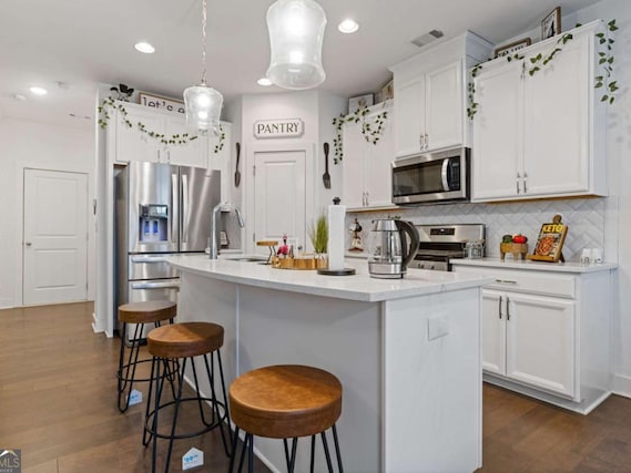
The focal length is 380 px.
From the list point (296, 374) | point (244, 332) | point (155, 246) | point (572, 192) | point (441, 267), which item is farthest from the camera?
point (155, 246)

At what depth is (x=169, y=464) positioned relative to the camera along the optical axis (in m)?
1.74

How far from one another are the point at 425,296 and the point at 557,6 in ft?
8.81

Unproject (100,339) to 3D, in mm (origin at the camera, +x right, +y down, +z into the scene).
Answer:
(-2263, 1084, 3941)

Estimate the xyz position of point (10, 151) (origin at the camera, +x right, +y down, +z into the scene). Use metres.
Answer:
(-4.58, -1.28, 5.60)

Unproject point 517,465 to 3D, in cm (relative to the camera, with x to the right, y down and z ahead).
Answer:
(97, 110, 185)

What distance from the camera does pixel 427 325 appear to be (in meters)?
1.48

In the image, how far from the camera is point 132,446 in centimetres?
196

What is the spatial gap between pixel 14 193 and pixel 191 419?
536cm

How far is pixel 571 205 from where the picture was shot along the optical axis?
2943mm

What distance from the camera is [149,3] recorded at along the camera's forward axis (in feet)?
9.04

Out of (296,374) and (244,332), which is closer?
(296,374)

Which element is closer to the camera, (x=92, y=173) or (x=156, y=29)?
(x=156, y=29)

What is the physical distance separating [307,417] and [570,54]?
2.95 meters

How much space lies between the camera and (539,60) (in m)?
2.82

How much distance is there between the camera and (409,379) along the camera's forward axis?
1.43 meters

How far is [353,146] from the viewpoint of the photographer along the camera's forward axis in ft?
14.6

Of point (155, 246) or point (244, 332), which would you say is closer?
point (244, 332)

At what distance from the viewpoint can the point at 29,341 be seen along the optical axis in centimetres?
384

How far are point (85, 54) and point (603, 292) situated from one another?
473 centimetres

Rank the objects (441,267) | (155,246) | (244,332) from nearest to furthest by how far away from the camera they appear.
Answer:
(244,332) → (441,267) → (155,246)

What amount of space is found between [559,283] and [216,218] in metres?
2.32

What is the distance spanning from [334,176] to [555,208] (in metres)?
2.33
